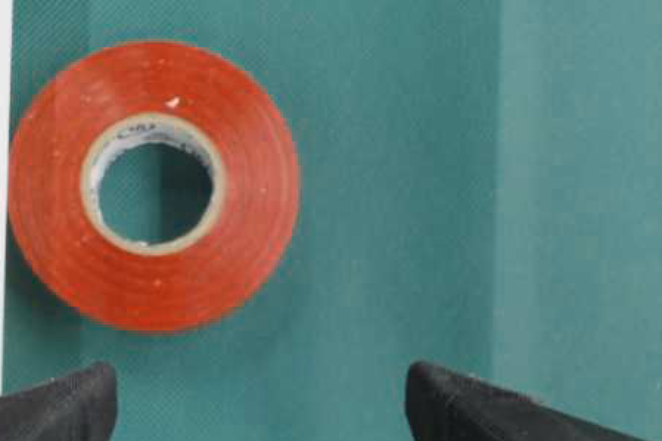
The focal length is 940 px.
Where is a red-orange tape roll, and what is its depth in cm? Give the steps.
Location: (134, 95)
Endpoints: (154, 42), (154, 331)
Size in pixels = 331 - 42 = 289 px
Physical size ~ 7.4 cm
Distance = focal length * physical size / size in pixels = 940 * 7.4 / 289 = 24.1 cm
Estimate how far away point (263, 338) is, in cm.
25.5
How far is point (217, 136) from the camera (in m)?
0.240
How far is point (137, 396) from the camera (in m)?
0.252
